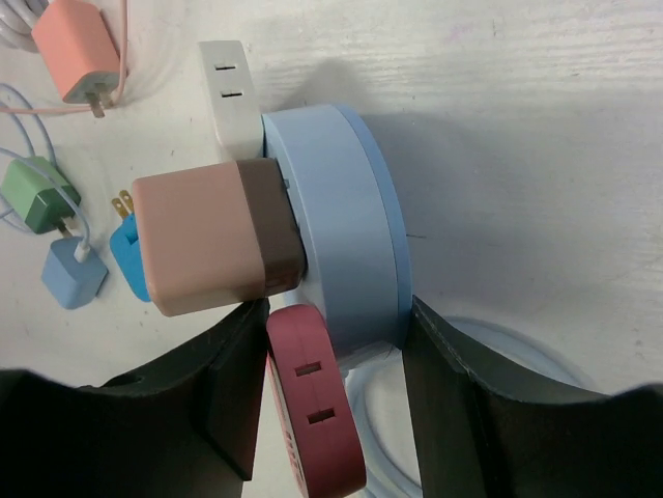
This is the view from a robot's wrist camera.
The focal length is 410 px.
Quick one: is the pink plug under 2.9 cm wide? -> No
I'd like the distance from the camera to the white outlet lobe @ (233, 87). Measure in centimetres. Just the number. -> 15
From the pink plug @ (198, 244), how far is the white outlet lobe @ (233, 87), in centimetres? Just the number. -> 7
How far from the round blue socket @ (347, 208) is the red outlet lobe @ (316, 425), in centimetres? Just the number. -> 6
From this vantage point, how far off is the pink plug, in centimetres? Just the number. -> 12
